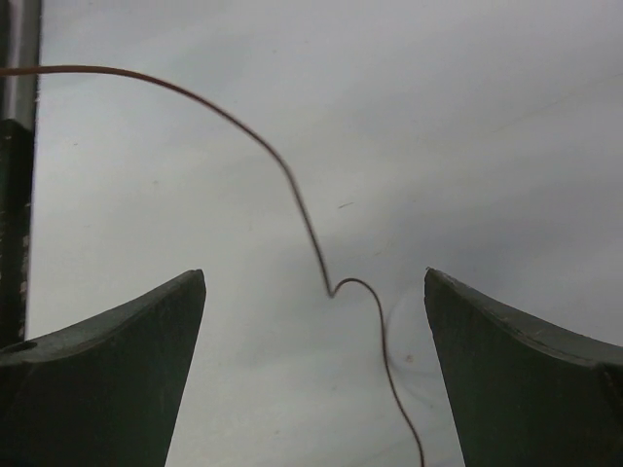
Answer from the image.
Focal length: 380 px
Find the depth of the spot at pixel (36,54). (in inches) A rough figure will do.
14 inches
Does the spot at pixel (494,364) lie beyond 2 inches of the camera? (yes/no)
yes
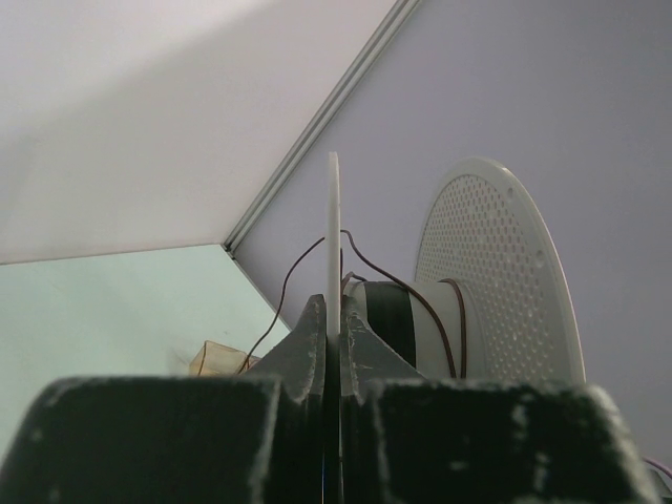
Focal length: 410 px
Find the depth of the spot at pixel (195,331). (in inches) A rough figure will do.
31 inches
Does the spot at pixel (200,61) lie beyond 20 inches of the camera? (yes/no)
yes
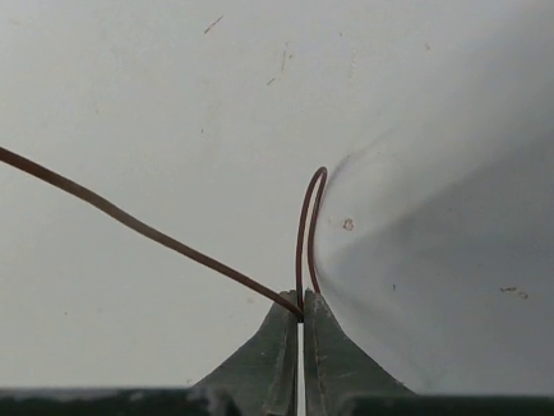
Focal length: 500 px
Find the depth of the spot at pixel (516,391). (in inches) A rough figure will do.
6 inches
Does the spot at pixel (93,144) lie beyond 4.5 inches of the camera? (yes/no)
yes
